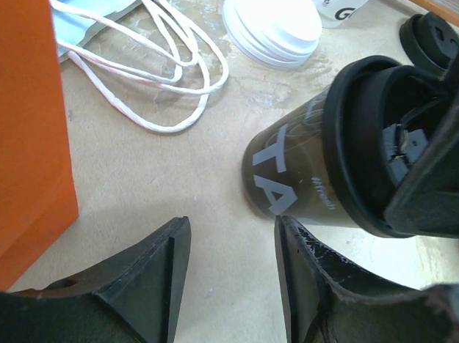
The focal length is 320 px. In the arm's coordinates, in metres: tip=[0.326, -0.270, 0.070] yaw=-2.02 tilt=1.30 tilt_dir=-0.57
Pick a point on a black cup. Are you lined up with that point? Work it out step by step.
Black cup: pixel (302, 185)
Spot straight below the gripper: (199, 246)
Error right in the picture ≈ 0.030 m
Error up in the picture ≈ 0.019 m
Picture right, in the arm's axes = (cos(yaw), sin(yaw)) = (cos(-2.02), sin(-2.02)) = (-0.434, -0.901)
Picture up, in the arm's axes = (-sin(yaw), cos(yaw)) = (0.901, -0.434)
Move = error right × picture right + error up × picture up = 0.030 × (-0.434, -0.901) + 0.019 × (0.901, -0.434) = (0.004, -0.035) m
New position = tip + move = (0.326, -0.270) + (0.004, -0.035) = (0.330, -0.305) m
Distance to move = √(0.004² + (-0.035)²) = 0.035 m
Lined up (within 0.02 m)? 0.035 ≥ 0.02, so no
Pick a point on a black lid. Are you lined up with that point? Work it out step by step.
Black lid: pixel (429, 39)
Spot straight below the gripper: (199, 246)
Error right in the picture ≈ 0.248 m
Error up in the picture ≈ 0.256 m
Picture right, in the arm's axes = (cos(yaw), sin(yaw)) = (cos(-2.02), sin(-2.02)) = (-0.434, -0.901)
Picture up, in the arm's axes = (-sin(yaw), cos(yaw)) = (0.901, -0.434)
Move = error right × picture right + error up × picture up = 0.248 × (-0.434, -0.901) + 0.256 × (0.901, -0.434) = (0.123, -0.335) m
New position = tip + move = (0.326, -0.270) + (0.123, -0.335) = (0.449, -0.605) m
Distance to move = √(0.123² + (-0.335)²) = 0.357 m
Lined up (within 0.02 m)? 0.357 ≥ 0.02, so no
